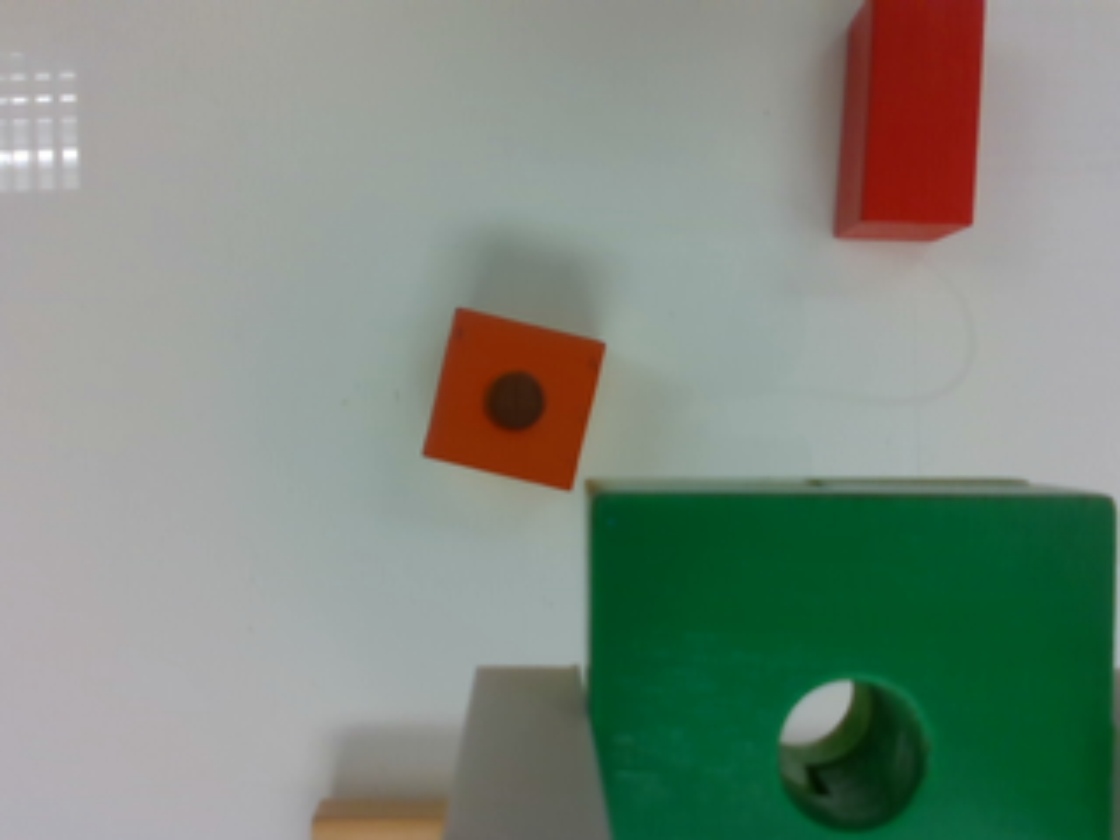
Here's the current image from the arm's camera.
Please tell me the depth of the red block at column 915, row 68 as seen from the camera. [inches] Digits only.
10.4

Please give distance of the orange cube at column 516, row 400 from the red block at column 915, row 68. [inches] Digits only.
5.0

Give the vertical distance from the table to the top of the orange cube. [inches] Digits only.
1.3

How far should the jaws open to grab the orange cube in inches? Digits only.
1.5

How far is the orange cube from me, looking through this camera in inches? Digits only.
10.3

